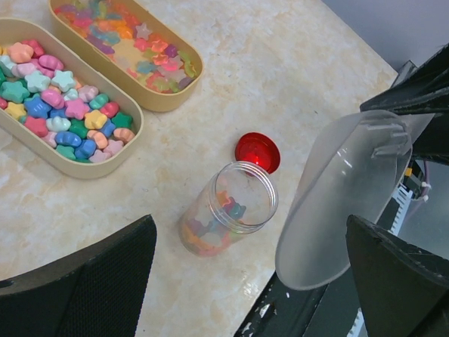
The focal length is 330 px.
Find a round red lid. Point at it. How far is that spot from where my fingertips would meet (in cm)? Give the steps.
Where the fingertips would meet: pixel (250, 224), depth ≈ 14.9 cm
Round red lid: pixel (255, 150), depth ≈ 45.6 cm
Forward = object depth − fingertip depth = 45.6 − 14.9 = 30.7 cm
Right of the fingertips ≈ 0.7 cm
Down from the fingertips ≈ -6.2 cm
Straight-line distance = √(forward² + right² + down²) = √(30.7² + 0.7² + (-6.2)²) = 31.3 cm
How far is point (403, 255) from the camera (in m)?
0.10
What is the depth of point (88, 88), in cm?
36.8
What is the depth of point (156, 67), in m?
0.43
